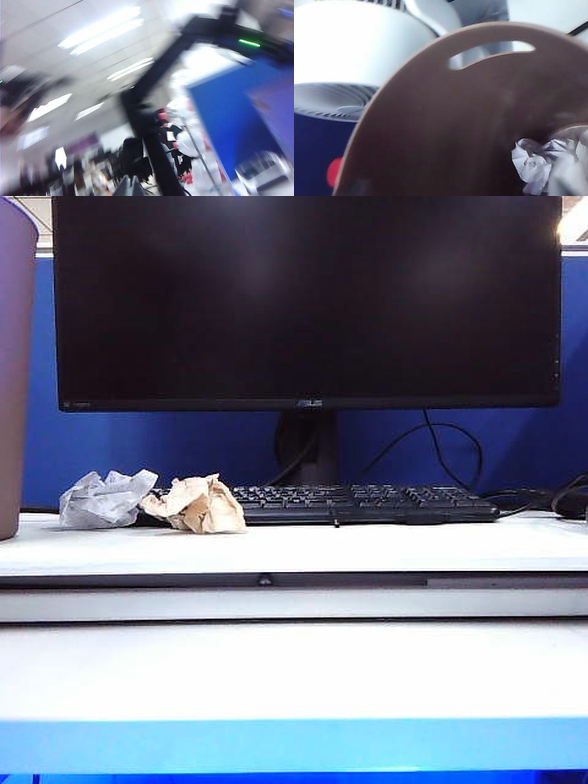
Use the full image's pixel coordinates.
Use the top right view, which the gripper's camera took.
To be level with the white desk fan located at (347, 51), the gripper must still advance 0.216 meters.
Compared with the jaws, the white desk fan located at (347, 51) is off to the left.
